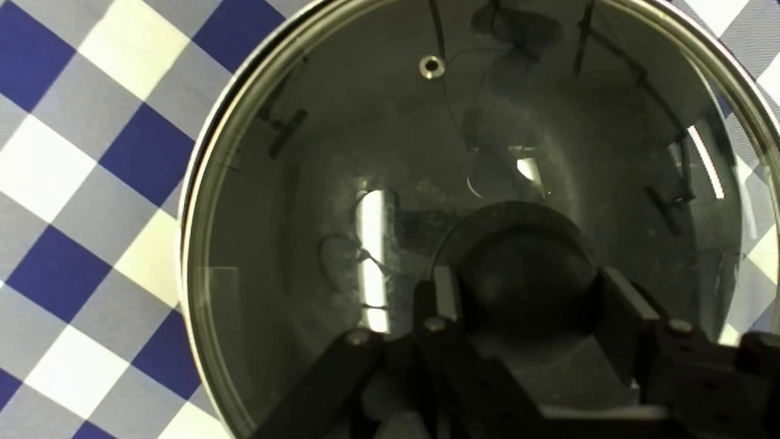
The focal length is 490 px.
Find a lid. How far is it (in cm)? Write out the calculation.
Location: (412, 112)
Endpoints: (182, 238), (779, 130)
Apparent size = √((779 - 182)² + (238 - 130)²) = 607 px
True size ≈ 24.1 cm
Depth = focal length × true size / apparent size = 490 × 24.1 / 607 = 19.5 cm
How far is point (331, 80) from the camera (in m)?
0.199
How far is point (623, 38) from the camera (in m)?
0.199
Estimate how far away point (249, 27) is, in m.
0.276
